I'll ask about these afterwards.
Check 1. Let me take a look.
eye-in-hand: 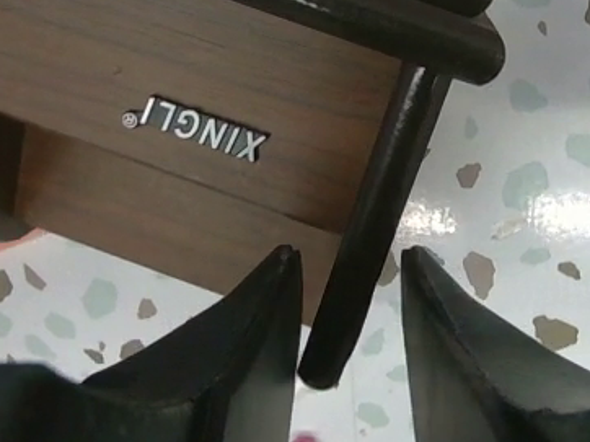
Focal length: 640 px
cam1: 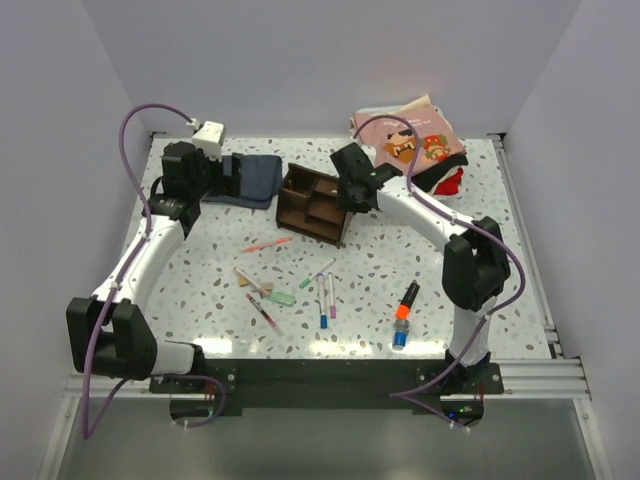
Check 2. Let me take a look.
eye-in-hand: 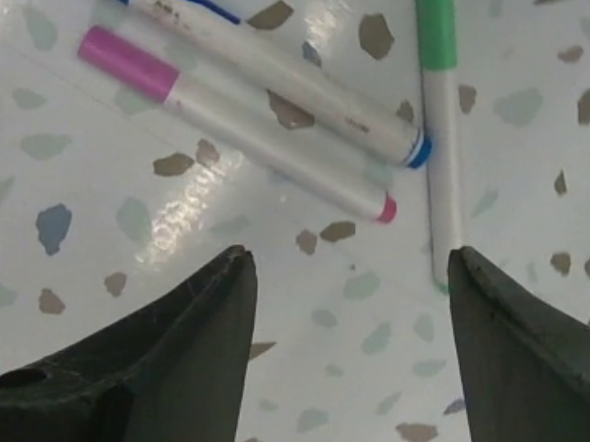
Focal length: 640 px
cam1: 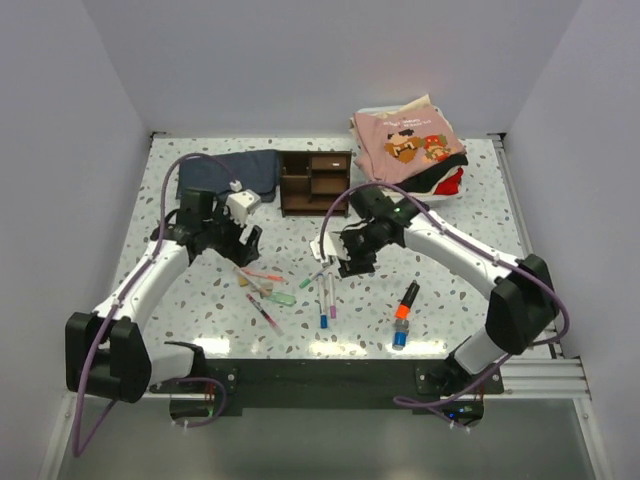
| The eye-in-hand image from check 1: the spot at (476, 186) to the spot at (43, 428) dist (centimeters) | 23 |
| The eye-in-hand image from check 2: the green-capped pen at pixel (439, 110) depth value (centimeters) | 23 |
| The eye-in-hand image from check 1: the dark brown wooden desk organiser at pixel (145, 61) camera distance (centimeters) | 12 |
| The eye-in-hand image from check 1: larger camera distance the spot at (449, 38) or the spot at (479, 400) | spot at (449, 38) |
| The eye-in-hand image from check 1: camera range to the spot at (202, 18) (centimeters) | 12 |
